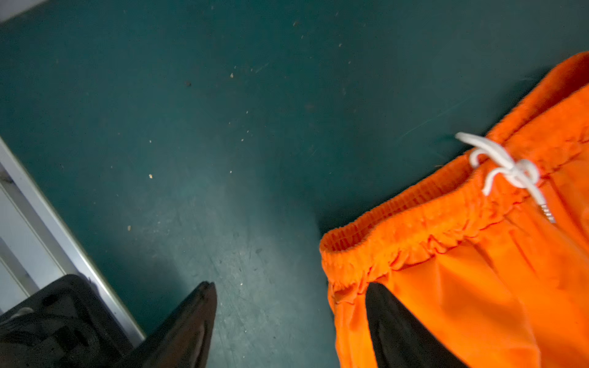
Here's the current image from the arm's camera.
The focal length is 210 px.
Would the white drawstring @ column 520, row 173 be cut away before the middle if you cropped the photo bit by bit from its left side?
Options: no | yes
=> no
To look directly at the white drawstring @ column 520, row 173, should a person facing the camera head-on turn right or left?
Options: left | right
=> left
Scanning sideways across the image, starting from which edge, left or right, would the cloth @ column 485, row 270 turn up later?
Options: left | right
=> left
